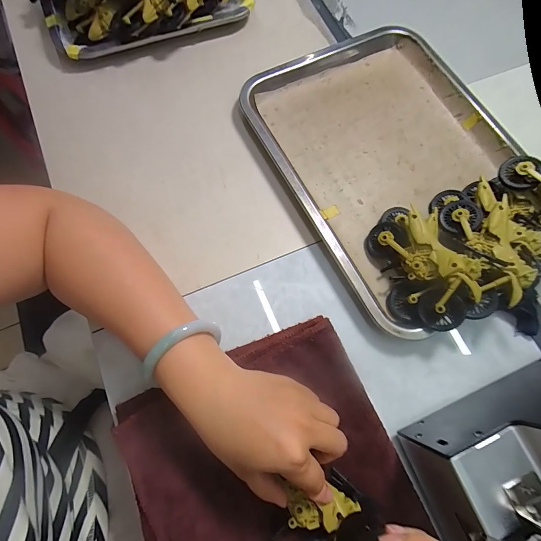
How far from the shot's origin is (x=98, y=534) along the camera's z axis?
0.917 ft

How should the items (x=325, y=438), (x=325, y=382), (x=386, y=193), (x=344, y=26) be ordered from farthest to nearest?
1. (x=344, y=26)
2. (x=386, y=193)
3. (x=325, y=382)
4. (x=325, y=438)

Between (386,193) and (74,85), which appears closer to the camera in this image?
(386,193)

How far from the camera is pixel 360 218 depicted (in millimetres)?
326

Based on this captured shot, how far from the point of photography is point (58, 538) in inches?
9.88

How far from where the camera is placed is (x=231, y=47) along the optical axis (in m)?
0.410

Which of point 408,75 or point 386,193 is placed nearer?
point 386,193

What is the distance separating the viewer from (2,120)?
0.926m

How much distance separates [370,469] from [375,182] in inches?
11.13

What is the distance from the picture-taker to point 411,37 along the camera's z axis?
1.269 feet

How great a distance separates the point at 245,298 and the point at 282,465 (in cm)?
15.1

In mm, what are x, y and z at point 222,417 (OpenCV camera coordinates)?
(-33, 102, 205)

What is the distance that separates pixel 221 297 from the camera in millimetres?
301

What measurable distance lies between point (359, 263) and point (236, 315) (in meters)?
0.139

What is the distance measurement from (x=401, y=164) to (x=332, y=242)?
142 millimetres

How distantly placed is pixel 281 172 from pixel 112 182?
20.3 cm

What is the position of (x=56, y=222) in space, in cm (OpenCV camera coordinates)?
(-16.6, -3.8, 23.0)

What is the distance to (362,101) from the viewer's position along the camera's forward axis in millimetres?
375

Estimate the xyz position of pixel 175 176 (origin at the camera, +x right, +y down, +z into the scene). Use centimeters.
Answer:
(-11.3, -11.2, 35.2)

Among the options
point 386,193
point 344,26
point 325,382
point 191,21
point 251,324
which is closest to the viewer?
point 325,382

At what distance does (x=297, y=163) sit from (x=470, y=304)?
0.231m

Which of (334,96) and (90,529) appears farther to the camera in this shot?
(334,96)

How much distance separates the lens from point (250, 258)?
31.3cm
